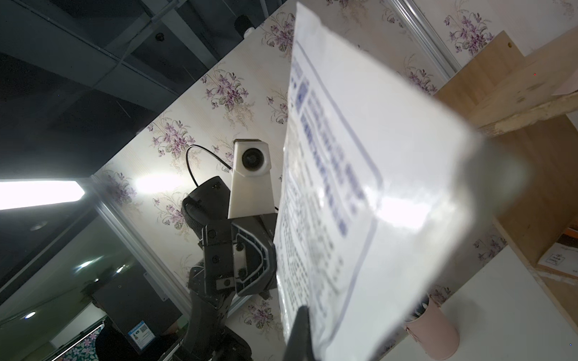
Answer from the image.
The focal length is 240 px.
[INFO] distance from camera to the surface at (x=529, y=120): 0.197 m
[INFO] distance from camera to the surface at (x=505, y=327): 0.472 m
[INFO] distance from camera to the surface at (x=467, y=326): 0.537 m
[INFO] distance from camera to the surface at (x=179, y=174): 0.755 m
[INFO] distance from camera to the surface at (x=413, y=63): 0.693 m
[INFO] distance from camera to the surface at (x=430, y=37): 0.659 m
[INFO] depth to the surface at (x=268, y=93): 0.734 m
[INFO] Euclidean the surface at (x=179, y=174)–the surface at (x=430, y=37): 0.829 m
